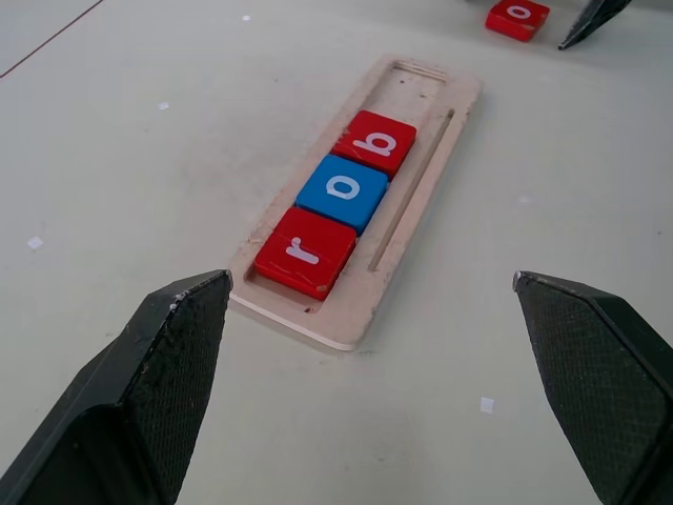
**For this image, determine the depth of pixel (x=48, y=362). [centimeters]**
Depth: 14.3 cm.

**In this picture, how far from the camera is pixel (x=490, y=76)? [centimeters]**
About 23.2 cm from the camera.

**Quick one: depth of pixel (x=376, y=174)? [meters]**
Close to 0.181 m.

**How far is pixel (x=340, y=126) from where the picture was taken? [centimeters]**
20.5 cm or so.

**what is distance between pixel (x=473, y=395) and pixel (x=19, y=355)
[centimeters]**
The distance is about 15.8 cm.

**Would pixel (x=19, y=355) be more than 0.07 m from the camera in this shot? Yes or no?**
yes

